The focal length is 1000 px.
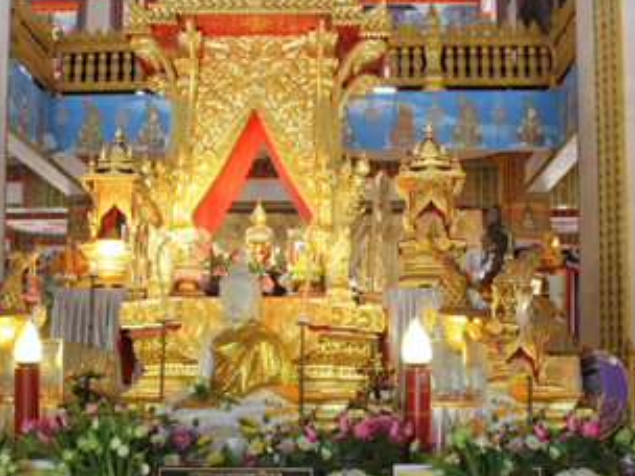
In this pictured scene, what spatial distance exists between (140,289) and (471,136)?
14.6 ft

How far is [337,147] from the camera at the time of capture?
755 cm

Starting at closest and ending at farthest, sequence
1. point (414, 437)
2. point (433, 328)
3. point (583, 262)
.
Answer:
point (414, 437)
point (433, 328)
point (583, 262)

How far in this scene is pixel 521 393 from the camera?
6.65 meters

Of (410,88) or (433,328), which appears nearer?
(433,328)

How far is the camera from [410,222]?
24.5 feet

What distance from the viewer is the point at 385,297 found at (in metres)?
7.89

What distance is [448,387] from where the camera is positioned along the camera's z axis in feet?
15.2

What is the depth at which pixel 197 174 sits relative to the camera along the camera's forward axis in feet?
24.7

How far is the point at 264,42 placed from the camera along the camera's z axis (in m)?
7.79

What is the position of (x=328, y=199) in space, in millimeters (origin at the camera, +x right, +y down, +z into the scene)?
(81, -281, 7385)

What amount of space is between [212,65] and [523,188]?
5.55 meters

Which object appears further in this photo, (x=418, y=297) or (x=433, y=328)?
(x=418, y=297)

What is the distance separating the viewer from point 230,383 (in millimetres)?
5182

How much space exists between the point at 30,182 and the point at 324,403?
886 centimetres

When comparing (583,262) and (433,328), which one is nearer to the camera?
(433,328)

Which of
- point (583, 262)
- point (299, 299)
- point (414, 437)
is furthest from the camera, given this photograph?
point (583, 262)

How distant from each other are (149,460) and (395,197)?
9842mm

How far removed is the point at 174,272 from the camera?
716 centimetres

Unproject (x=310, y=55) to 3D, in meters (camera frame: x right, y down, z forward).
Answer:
(-0.06, -1.39, 7.73)

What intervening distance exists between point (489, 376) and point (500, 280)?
1012 millimetres

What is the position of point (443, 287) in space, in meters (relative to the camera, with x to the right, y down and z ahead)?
(0.83, 0.32, 6.63)

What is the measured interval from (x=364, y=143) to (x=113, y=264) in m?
3.08
